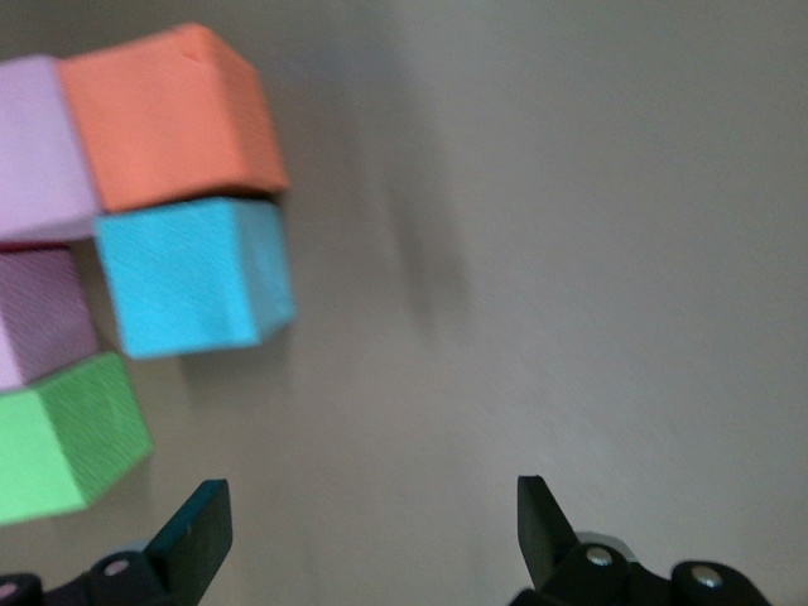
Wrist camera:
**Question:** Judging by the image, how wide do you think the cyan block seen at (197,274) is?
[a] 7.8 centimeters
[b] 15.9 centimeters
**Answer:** [a]

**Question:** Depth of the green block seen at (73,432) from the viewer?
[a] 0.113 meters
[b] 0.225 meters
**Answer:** [b]

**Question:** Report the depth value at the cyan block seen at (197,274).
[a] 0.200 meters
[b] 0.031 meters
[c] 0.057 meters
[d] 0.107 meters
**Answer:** [a]

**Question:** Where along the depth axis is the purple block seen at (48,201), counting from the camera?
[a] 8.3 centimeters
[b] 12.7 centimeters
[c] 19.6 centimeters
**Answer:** [c]

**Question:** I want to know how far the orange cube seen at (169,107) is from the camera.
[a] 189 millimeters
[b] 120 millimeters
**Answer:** [a]

